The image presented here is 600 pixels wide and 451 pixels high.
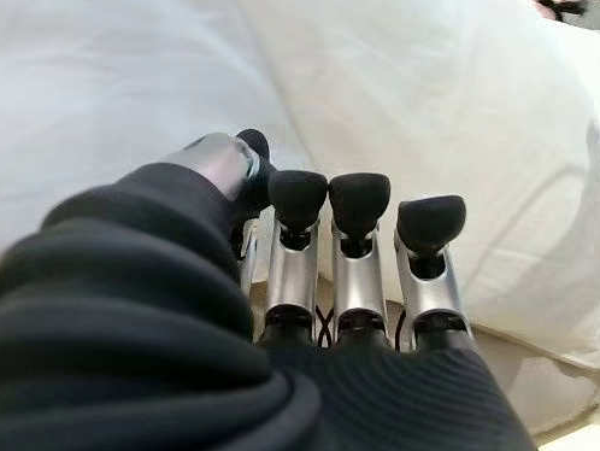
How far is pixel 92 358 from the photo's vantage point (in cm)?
5.0

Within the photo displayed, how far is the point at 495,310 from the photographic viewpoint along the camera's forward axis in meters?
0.289

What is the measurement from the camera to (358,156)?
0.244 m

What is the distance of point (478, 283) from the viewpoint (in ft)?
0.912

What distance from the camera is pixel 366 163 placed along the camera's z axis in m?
0.246

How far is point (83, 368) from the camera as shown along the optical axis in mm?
50

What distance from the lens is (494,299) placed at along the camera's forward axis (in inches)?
11.22

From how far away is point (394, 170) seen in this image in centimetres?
24.9
